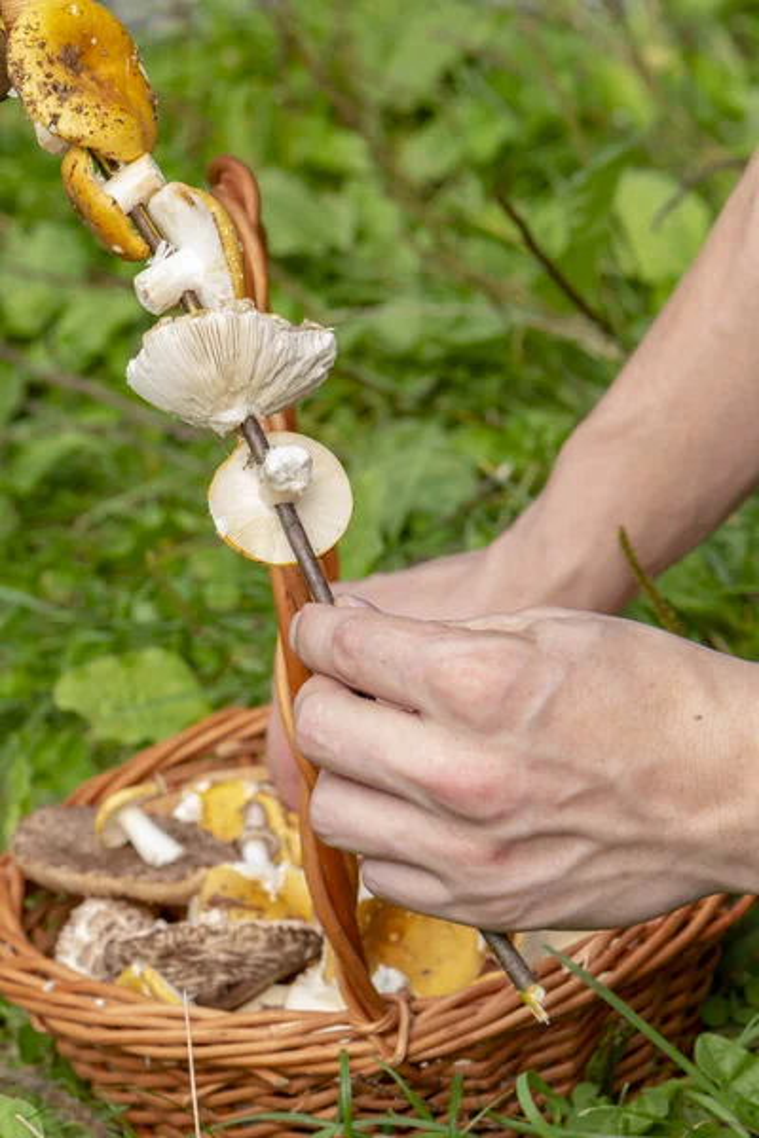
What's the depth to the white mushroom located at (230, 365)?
About 22.1 inches.

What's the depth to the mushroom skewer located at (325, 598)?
About 23.0 inches.

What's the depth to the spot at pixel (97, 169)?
About 22.8 inches.

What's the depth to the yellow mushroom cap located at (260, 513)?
About 22.9 inches.

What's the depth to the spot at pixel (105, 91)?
About 22.5 inches.

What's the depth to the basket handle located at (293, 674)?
About 25.6 inches.

